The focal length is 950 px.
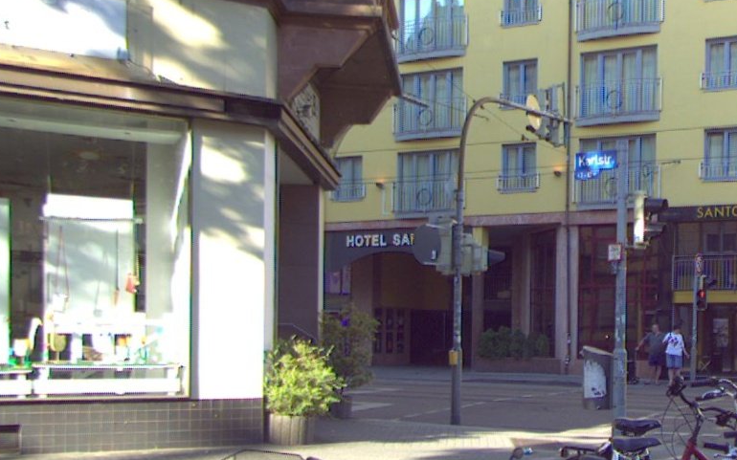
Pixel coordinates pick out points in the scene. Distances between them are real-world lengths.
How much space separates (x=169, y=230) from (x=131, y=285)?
2.78ft

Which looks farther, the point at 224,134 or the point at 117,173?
the point at 117,173

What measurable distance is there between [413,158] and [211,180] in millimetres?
24837

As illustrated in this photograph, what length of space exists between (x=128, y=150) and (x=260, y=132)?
3.22 m

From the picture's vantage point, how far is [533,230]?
34.1m

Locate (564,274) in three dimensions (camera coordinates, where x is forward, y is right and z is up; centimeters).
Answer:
(3097, 646, -138)

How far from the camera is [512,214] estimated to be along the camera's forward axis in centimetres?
3214

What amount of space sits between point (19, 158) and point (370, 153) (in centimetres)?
2229

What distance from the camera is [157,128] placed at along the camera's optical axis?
10.2 metres

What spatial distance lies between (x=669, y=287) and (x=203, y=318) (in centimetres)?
2179

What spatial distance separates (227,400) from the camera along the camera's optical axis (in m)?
9.98

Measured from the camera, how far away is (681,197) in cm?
2884

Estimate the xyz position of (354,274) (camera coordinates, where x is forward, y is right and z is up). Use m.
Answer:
(39.15, -0.49, -1.77)

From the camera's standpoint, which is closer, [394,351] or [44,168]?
[44,168]

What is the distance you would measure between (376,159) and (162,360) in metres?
25.9

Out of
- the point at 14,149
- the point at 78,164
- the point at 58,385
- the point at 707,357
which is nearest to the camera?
the point at 58,385

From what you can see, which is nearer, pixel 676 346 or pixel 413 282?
pixel 676 346

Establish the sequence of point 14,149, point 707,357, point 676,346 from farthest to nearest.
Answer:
point 707,357 > point 676,346 > point 14,149

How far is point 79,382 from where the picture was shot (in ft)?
31.5

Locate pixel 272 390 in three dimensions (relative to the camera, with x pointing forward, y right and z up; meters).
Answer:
(9.94, -0.96, -1.60)

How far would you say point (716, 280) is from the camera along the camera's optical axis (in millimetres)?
27821

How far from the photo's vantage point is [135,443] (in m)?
9.64

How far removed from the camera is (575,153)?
36.0ft
